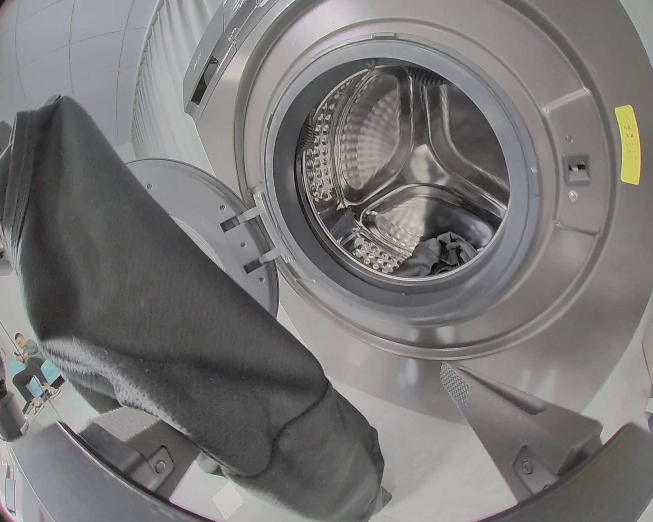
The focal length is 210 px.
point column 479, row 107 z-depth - 4.1 inches
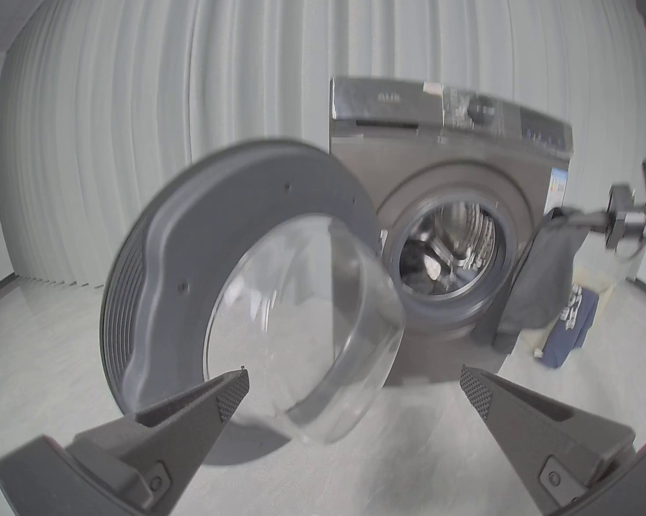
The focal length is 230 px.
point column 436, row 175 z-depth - 16.1 inches
